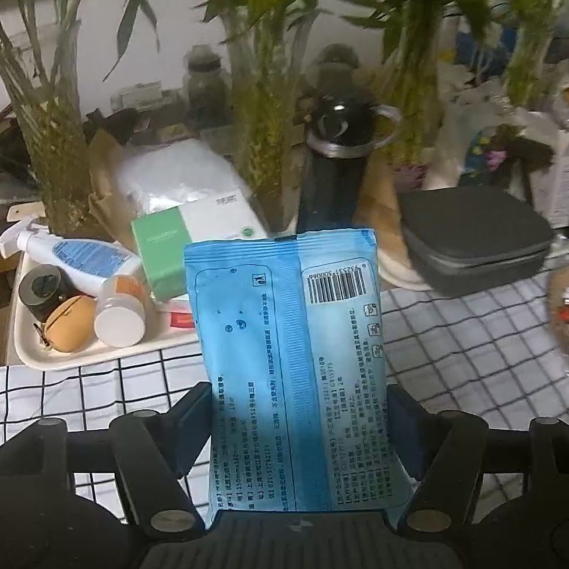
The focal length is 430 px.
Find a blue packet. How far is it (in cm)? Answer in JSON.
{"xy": [285, 313], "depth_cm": 16.1}
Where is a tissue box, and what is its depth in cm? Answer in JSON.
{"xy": [162, 234], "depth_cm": 43.9}
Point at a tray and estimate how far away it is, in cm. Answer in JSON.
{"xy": [29, 350], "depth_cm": 41.3}
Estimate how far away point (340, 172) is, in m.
0.399
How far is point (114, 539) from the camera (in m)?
0.053
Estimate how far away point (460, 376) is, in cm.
45.2
